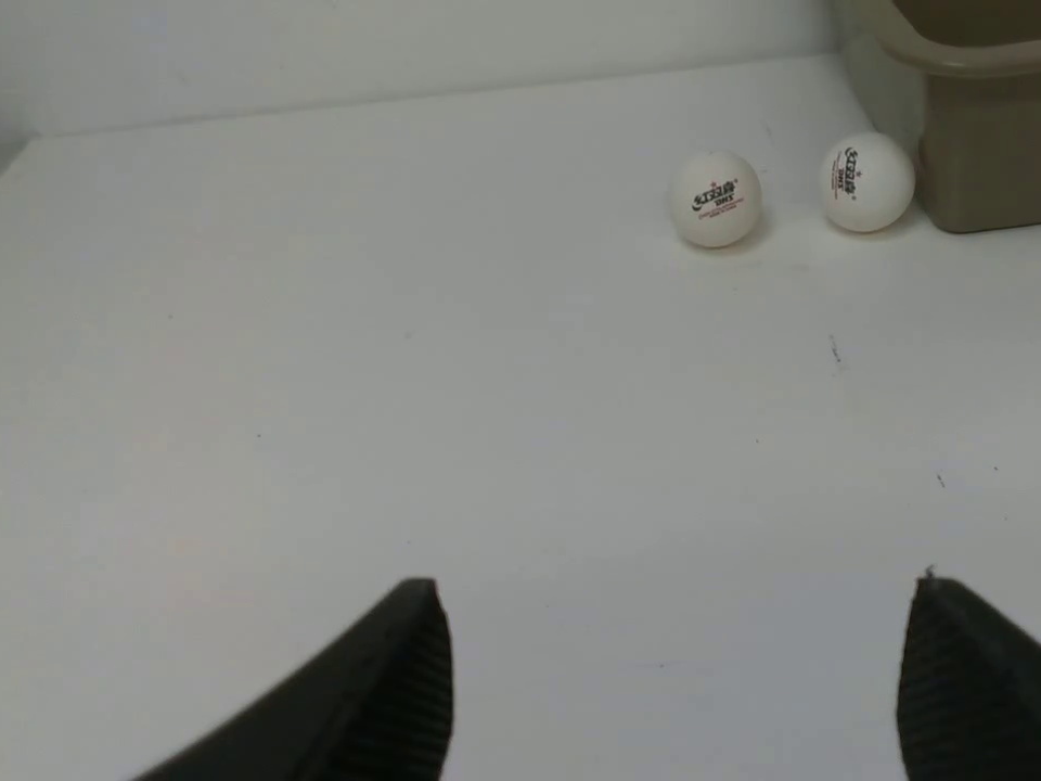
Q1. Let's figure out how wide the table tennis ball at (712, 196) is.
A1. 39 mm

